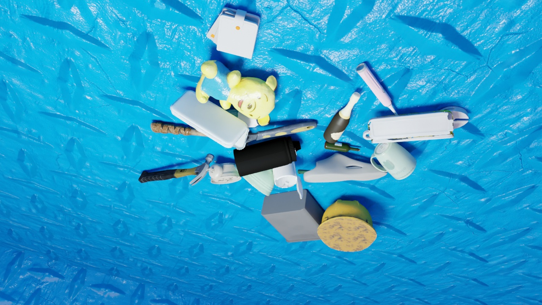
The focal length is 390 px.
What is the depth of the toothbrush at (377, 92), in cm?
97.8
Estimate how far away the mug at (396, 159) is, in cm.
113.4
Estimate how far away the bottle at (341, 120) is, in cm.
104.7
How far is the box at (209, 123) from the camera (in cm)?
108.5
